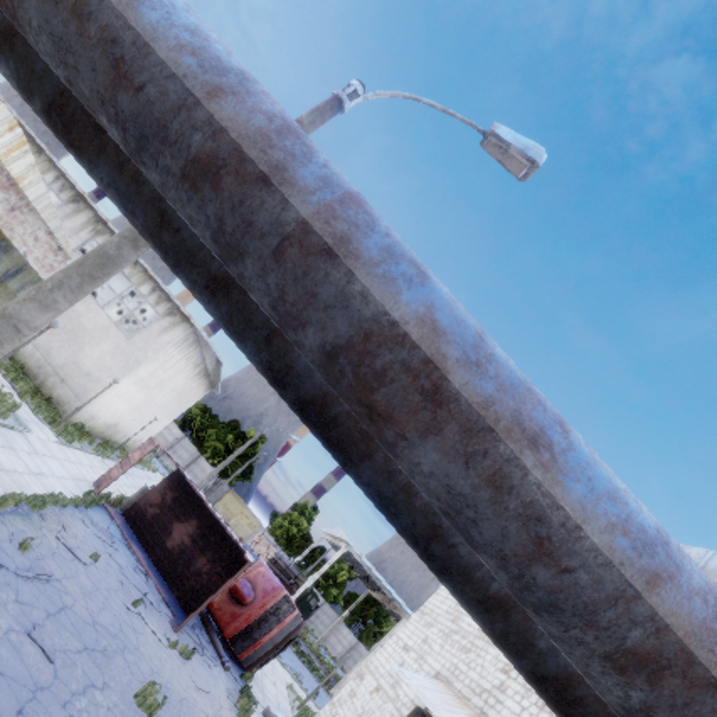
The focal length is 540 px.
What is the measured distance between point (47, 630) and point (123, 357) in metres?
18.7

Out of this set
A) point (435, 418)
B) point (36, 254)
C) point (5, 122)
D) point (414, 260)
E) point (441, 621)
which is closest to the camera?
point (435, 418)

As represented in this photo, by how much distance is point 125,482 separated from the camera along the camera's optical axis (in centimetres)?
2834

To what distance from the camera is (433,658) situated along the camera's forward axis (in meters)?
19.0

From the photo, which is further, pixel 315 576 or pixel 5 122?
pixel 315 576

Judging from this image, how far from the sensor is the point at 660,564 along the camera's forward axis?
70.9 inches

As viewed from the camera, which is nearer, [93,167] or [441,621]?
[93,167]

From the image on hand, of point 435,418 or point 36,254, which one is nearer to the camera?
point 435,418

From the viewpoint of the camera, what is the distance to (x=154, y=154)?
77.8 inches

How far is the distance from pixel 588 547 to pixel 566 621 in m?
0.29

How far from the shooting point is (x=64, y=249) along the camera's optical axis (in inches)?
664

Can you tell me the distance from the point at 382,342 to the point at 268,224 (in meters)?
0.57

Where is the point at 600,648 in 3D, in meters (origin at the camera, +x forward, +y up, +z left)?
(1.80, -0.97, -0.80)

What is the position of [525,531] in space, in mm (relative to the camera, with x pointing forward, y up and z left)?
(1795, -575, -550)

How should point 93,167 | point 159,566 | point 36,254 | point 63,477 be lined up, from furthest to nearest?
point 159,566 → point 63,477 → point 36,254 → point 93,167

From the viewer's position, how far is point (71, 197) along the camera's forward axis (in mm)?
27980

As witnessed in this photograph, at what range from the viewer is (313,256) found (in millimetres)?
1852

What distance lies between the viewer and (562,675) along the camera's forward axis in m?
2.70

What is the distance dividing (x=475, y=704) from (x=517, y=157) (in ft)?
48.3

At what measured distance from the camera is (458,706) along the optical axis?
14610mm

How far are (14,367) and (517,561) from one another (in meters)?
26.3

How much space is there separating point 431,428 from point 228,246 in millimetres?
979

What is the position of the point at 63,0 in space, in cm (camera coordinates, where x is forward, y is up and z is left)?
(194, 128, 107)
